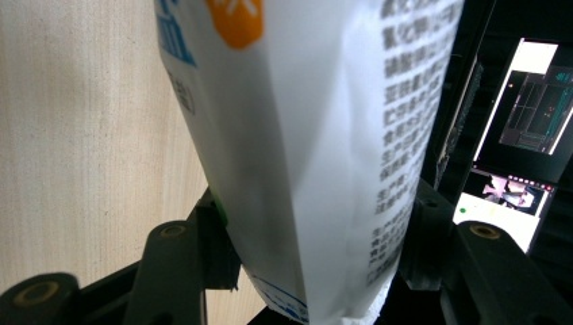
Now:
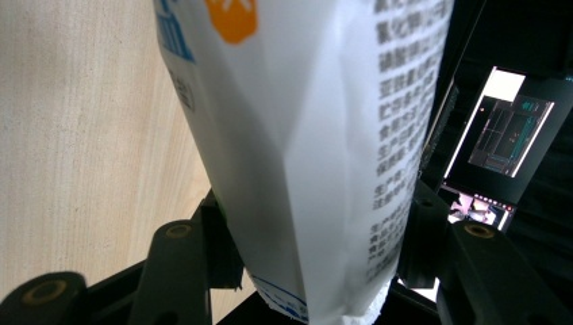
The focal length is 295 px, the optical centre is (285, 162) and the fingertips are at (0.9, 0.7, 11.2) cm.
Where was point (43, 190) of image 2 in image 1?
[73, 195]
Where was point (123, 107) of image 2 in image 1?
[142, 108]
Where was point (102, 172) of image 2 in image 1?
[126, 175]
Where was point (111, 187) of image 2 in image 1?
[137, 189]
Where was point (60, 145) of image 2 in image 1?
[84, 150]
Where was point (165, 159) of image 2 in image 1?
[187, 158]
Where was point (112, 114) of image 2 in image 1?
[132, 116]
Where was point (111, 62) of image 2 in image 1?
[126, 64]
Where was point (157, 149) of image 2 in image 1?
[178, 149]
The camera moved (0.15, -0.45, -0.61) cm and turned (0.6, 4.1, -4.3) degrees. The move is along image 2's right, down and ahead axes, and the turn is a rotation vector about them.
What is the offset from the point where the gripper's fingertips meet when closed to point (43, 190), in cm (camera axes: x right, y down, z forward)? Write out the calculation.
In image 1: (73, 195)
Lens distortion: small
Corrected for the turn = (73, 195) rotated by (-0.6, -4.1, 4.3) degrees = (37, 182)
Disparity in y = 182 − 190 = -8 px, too small to triangulate
Depth ≈ 16.1 cm
Right of the camera ≈ -13.4 cm
Down from the camera ≈ 1.6 cm
Offset = (right, down, depth) − fingertips = (-13.4, 1.6, 16.1) − (0.9, 0.7, 11.2) = (-14.3, 0.9, 4.9) cm
Between the fingers? no
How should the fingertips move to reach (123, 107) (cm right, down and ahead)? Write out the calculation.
In image 1: (142, 108)
Lens distortion: small
Corrected for the turn = (142, 108) rotated by (-0.6, -4.1, 4.3) degrees = (120, 97)
Disparity in y = 97 − 107 = -10 px
Pixels from centre = 97 − 162 = -65 px
Depth = (focal length × move down − pixels from centre × move ahead) / disparity = (295 × (-0.45) − (-65) × (-0.61)) / (-10) = (-132.75 − 39.65) / (-10) = -172.4 / (-10) = 17.2 cm
Right of the camera = (x − centre x) × depth / focal length = (123 − 285) × 17.2 / 295 = -9.4 cm
Down from the camera = (y − centre y) × depth / focal length = (107 − 162) × 17.2 / 295 = -3.2 cm
Offset = (right, down, depth) − fingertips = (-9.4, -3.2, 17.2) − (0.9, 0.7, 11.2) = (-10.3, -3.9, 6.0) cm
Between the fingers? no
